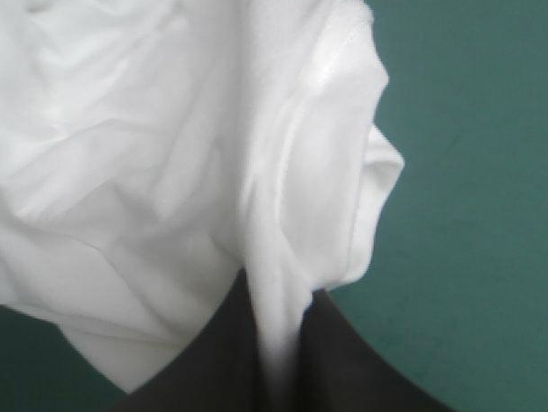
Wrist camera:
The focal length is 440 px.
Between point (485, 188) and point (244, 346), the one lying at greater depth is point (485, 188).
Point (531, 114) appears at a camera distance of 24.5 centimetres.
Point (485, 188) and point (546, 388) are 12.2 centimetres apart.
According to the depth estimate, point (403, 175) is 25.2 centimetres from the camera.
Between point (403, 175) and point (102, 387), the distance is 21.3 centimetres.
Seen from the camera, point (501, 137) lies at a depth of 24.8 centimetres.
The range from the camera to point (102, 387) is 26.8 centimetres.
